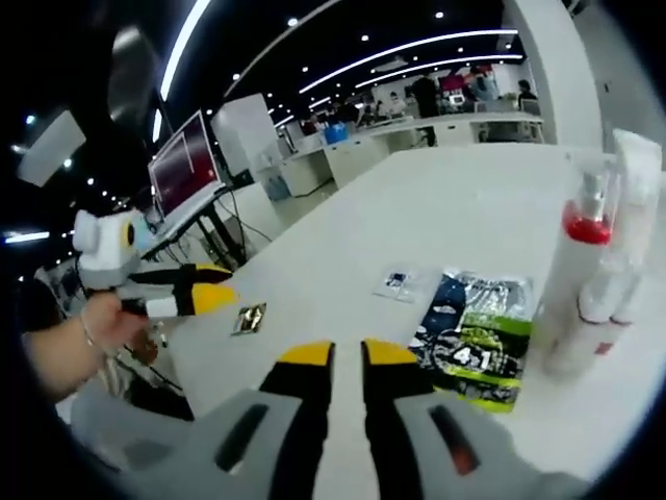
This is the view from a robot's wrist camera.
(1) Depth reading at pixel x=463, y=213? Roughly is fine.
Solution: approx. 36 cm
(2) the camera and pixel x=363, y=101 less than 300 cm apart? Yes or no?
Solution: no
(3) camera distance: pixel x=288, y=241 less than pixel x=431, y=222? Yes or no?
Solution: no
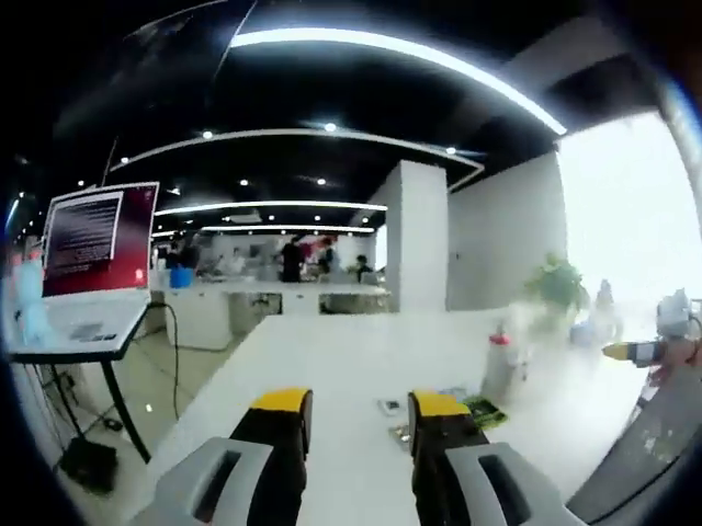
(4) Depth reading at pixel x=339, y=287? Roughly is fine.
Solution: approx. 304 cm
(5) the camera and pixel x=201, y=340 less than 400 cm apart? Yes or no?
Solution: yes
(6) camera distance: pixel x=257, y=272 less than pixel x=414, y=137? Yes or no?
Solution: no
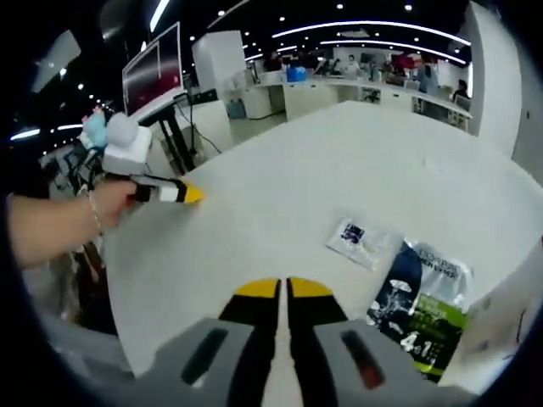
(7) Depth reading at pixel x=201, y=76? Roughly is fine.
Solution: approx. 349 cm
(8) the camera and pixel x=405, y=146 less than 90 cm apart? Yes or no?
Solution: yes
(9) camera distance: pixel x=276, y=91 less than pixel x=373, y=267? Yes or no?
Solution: no
